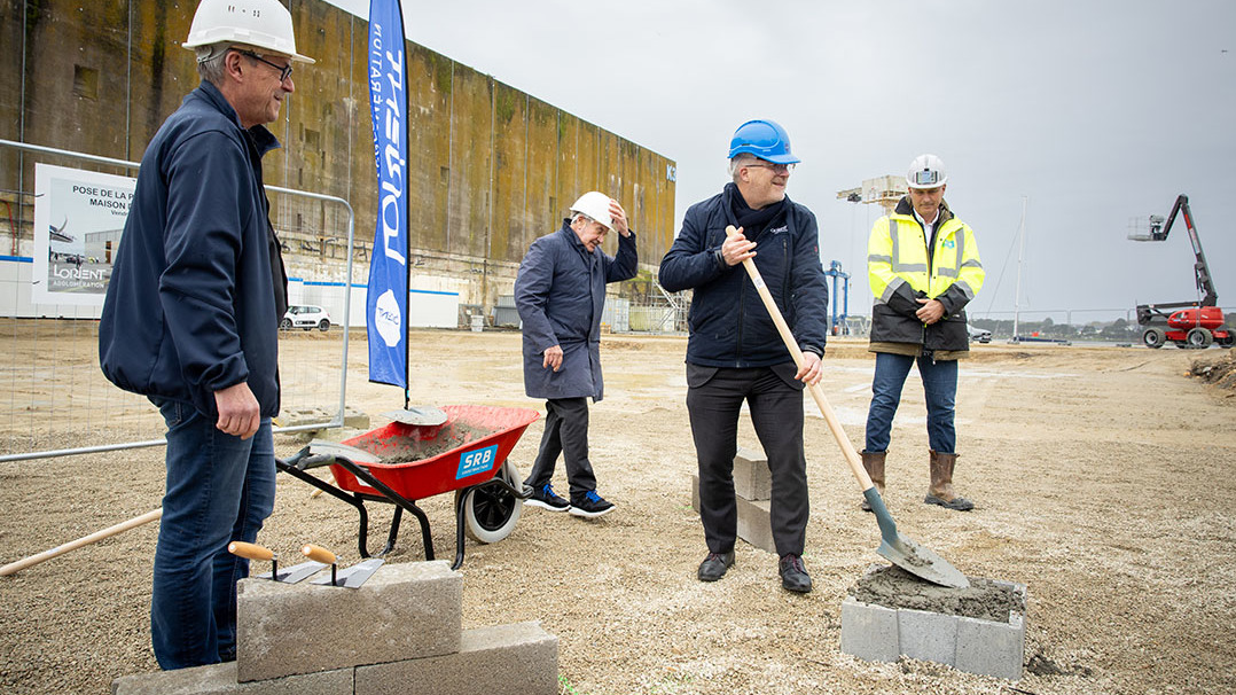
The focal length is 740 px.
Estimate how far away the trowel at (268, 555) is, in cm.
184.4
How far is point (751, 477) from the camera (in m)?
3.72
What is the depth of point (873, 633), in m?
2.32
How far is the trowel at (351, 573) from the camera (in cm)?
182.6
